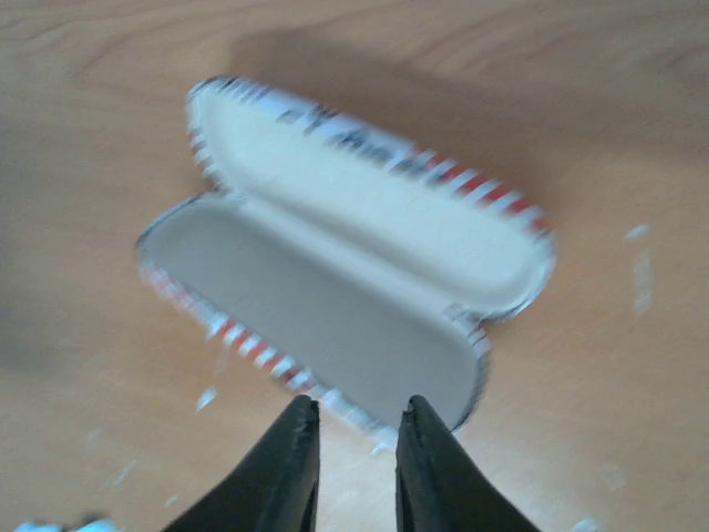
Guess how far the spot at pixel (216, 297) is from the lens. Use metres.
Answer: 0.174 metres
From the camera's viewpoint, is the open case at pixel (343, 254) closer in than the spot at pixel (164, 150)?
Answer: yes
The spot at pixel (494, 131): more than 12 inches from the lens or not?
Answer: no
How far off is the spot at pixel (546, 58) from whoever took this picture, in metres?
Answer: 0.172 metres
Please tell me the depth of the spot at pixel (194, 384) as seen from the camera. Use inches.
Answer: 9.5 inches
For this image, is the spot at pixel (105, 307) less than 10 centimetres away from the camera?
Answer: no
